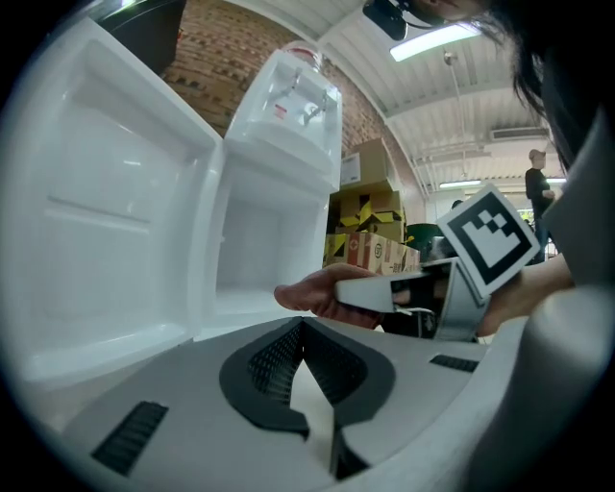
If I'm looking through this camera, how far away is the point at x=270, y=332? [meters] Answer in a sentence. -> Seen from the camera, the point at x=270, y=332 lies at a depth of 0.079 m.
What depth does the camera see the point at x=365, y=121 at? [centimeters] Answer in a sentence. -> The z-distance from the camera to the point at x=365, y=121 is 138.1 cm.
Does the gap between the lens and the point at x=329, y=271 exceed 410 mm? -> No.
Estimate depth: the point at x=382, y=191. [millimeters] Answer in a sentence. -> Measured from the camera, the point at x=382, y=191 is 595 mm away.
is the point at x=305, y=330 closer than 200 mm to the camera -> Yes.
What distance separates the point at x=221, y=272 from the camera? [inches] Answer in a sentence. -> The range from the camera to the point at x=221, y=272 is 14.1 in.
